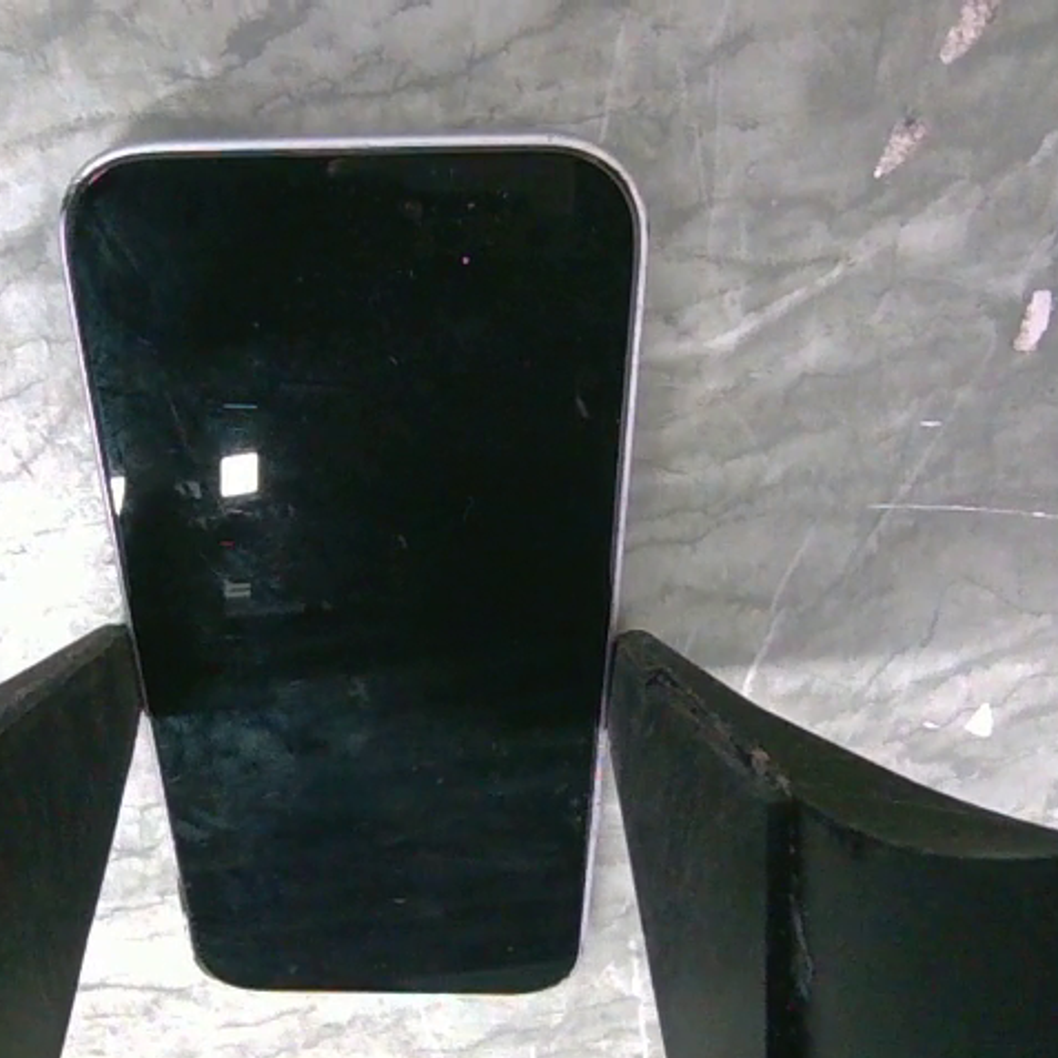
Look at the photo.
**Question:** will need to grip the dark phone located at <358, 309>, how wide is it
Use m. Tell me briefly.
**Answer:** Maybe 0.070 m.

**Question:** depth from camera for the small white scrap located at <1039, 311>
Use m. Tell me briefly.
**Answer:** I'd say 0.128 m.

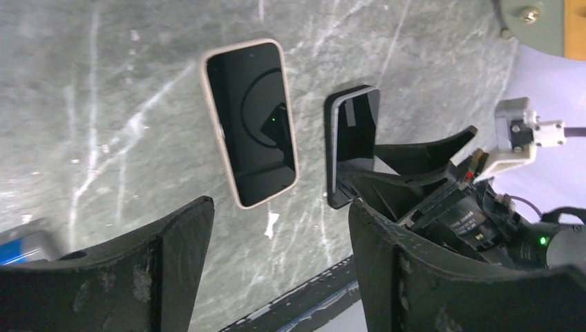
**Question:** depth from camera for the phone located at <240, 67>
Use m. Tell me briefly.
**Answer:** I'd say 0.244 m.

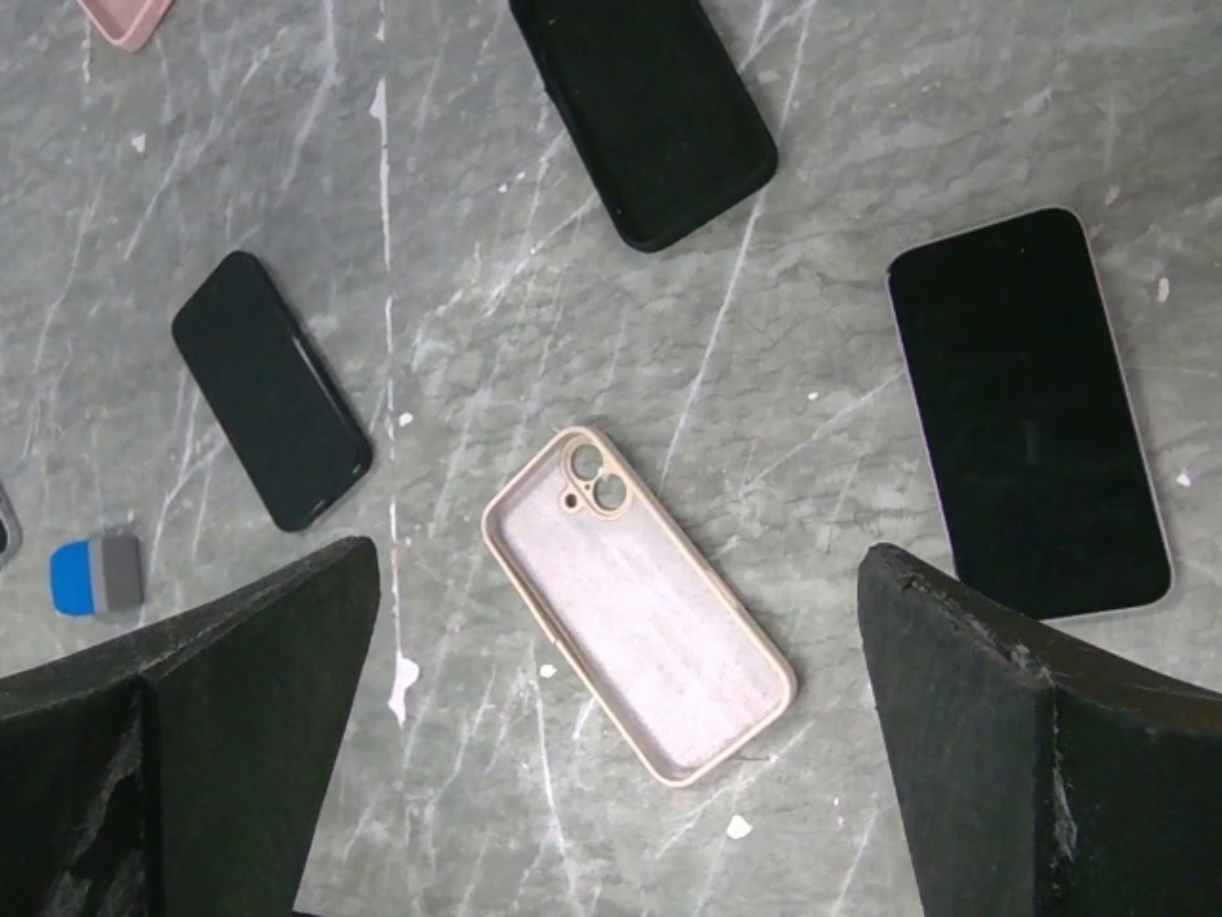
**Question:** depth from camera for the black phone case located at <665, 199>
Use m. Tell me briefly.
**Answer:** I'd say 0.359 m.

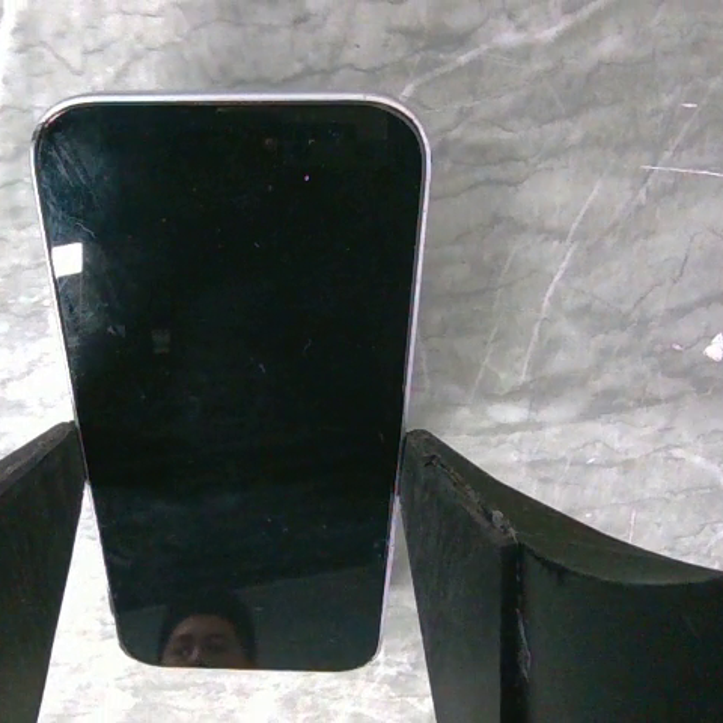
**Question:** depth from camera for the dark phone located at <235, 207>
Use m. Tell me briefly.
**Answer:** I'd say 0.120 m.

